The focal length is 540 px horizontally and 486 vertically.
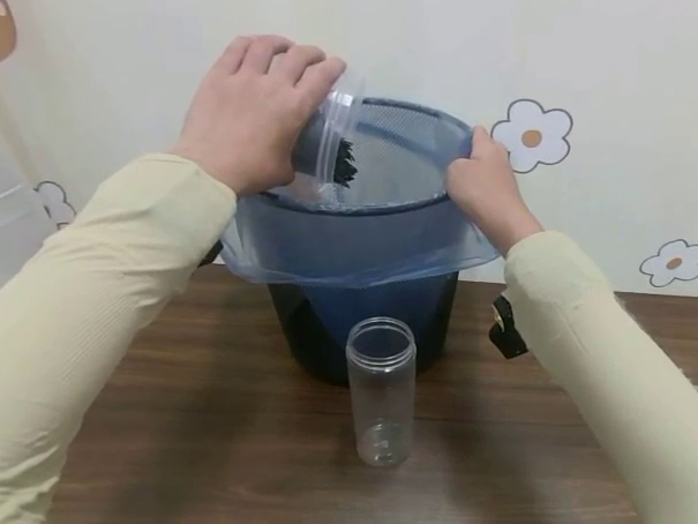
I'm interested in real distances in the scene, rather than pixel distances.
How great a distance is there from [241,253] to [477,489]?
0.319 meters

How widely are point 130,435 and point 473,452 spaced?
0.342m

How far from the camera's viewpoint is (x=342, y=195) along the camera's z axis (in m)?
0.603

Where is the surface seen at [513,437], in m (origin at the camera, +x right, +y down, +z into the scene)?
(0.166, 0.199, 0.513)

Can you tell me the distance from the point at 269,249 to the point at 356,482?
249mm

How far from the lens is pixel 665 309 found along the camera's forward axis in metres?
0.683

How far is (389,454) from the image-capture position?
0.526 meters

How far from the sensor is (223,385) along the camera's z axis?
24.36 inches

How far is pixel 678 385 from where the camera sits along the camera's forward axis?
0.796ft

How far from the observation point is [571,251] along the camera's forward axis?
0.326 meters

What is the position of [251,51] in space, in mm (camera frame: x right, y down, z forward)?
(-63, -158, 410)

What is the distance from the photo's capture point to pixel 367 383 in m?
0.449

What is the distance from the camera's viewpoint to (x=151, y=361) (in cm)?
66.1

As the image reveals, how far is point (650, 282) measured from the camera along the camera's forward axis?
681 millimetres

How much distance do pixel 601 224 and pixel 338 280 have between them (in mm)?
366

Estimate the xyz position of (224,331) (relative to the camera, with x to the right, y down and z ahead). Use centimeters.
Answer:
(-14.9, 9.6, 69.4)
